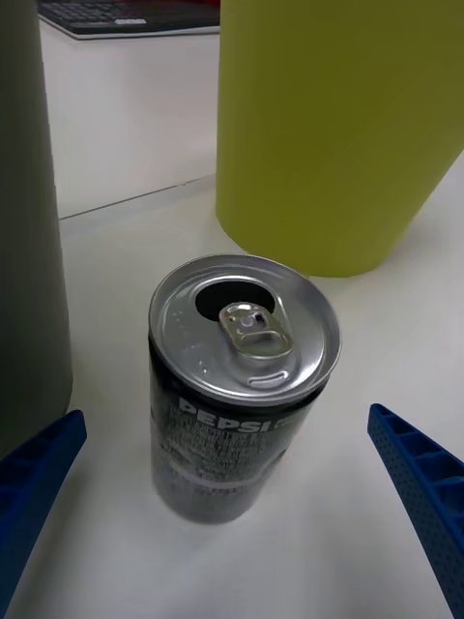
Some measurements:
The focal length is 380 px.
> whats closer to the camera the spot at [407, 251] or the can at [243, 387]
The can at [243, 387].
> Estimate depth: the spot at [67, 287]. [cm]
24.1 cm.
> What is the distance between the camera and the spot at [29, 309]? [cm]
11.7 cm.
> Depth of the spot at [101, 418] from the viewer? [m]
0.186 m.
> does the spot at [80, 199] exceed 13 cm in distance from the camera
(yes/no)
Yes.
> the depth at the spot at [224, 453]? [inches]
4.1 in.
